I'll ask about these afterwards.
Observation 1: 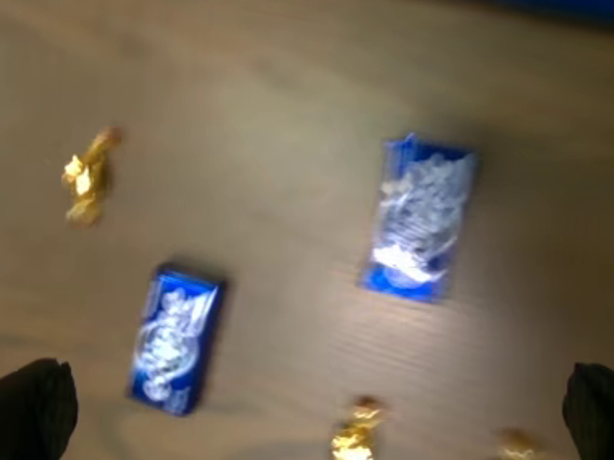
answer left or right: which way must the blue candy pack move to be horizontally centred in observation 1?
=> left
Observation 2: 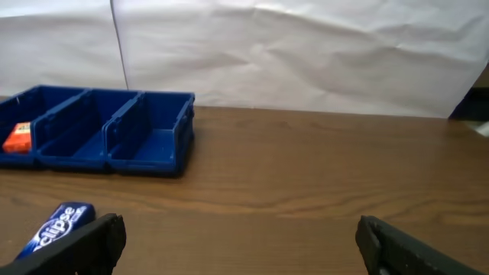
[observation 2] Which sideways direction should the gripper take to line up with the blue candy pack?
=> left
